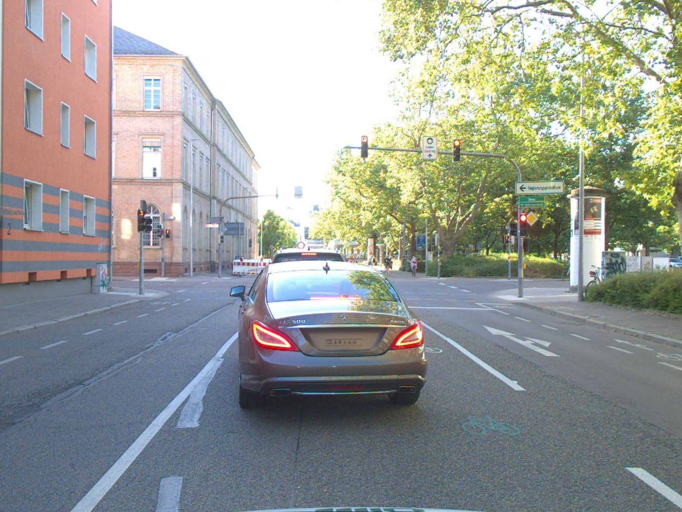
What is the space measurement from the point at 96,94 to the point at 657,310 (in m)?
20.4

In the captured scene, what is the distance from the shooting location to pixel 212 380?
335 inches

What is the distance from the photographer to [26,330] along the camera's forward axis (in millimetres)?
14304

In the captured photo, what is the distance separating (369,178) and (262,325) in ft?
201

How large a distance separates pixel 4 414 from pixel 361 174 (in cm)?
6704

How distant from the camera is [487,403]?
7.28 m

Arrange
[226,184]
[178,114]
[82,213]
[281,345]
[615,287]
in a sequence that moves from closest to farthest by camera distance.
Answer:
[281,345] → [615,287] → [82,213] → [178,114] → [226,184]

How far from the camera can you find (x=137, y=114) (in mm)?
44280

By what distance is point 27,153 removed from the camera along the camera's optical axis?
1966cm

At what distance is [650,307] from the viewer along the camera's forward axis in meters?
18.8

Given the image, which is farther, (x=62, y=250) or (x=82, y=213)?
(x=82, y=213)

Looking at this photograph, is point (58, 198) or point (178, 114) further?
point (178, 114)

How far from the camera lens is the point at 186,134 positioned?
46.2 meters

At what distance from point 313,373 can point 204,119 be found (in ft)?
163

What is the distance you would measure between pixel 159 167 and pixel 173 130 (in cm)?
253

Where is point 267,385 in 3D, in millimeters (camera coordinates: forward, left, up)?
(6043, 649, -1079)

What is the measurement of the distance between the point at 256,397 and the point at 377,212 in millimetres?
63181

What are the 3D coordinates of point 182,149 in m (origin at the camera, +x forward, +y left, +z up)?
(44.48, 10.31, 6.55)

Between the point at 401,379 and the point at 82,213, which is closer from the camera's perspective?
the point at 401,379

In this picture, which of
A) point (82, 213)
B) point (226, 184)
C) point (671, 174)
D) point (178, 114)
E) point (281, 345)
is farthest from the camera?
point (226, 184)

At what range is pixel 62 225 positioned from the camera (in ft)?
75.3

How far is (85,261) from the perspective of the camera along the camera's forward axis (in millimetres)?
24599

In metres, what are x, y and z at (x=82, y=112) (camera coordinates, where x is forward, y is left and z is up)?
(24.21, 9.16, 4.81)
